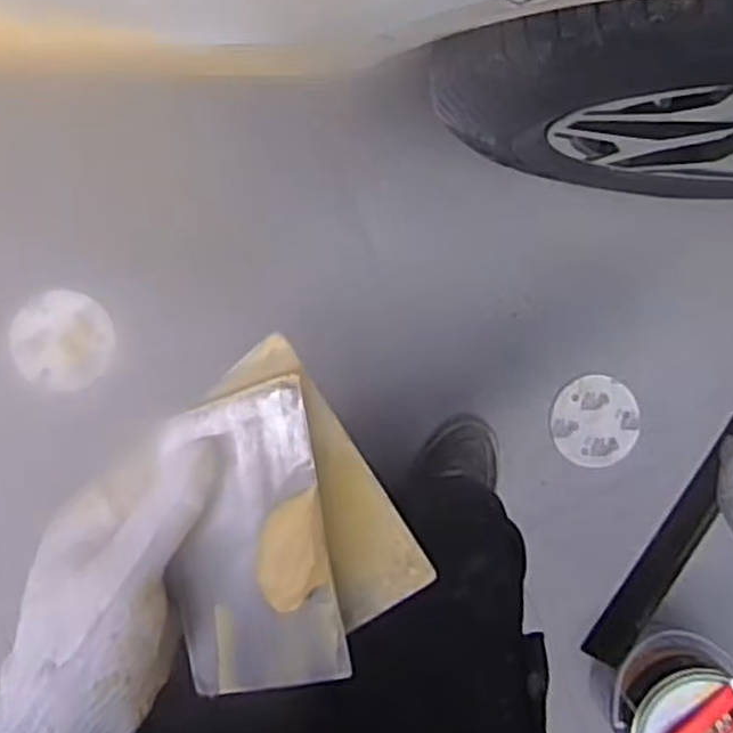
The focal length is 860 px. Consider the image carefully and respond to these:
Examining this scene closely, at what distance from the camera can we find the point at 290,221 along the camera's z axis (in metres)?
1.125

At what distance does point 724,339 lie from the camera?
114.1 centimetres

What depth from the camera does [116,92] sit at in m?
1.062

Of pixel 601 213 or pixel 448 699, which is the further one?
pixel 601 213

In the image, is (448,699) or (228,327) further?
(228,327)

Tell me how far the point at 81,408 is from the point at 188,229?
0.270m

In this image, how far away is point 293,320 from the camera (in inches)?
45.85

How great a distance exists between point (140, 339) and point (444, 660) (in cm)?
69.1

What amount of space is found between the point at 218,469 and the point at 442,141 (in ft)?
2.521

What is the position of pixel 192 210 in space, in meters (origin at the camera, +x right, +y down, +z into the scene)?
(-0.222, -0.201, 1.115)

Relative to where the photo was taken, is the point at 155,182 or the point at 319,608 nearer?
the point at 319,608

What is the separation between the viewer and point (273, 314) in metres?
1.161

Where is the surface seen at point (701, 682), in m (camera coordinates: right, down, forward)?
(0.386, 0.362, 0.991)

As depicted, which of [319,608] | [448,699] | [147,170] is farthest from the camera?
[147,170]

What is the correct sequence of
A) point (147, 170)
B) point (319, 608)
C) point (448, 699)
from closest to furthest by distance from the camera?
1. point (319, 608)
2. point (448, 699)
3. point (147, 170)

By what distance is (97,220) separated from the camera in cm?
110.5

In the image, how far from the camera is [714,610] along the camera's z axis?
1111mm

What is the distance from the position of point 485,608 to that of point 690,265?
686 millimetres

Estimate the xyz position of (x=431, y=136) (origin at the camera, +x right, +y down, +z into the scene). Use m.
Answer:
(0.082, -0.290, 1.069)

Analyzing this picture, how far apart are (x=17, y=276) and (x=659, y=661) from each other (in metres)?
0.912

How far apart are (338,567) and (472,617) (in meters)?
0.228

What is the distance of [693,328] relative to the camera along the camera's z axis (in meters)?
1.141

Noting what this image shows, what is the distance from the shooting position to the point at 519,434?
3.782ft
